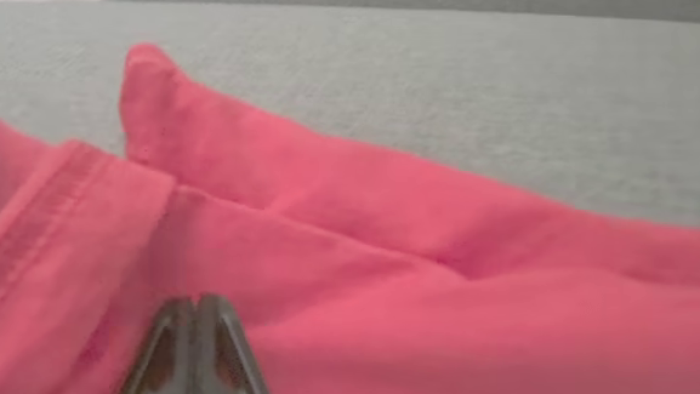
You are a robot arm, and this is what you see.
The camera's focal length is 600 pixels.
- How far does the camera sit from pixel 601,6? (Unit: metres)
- 0.429 m.
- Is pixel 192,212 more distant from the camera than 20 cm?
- No.
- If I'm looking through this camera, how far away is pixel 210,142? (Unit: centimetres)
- 11.9 cm.
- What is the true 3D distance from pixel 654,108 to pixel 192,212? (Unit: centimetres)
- 15.0 cm.
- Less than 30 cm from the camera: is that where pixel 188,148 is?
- Yes.
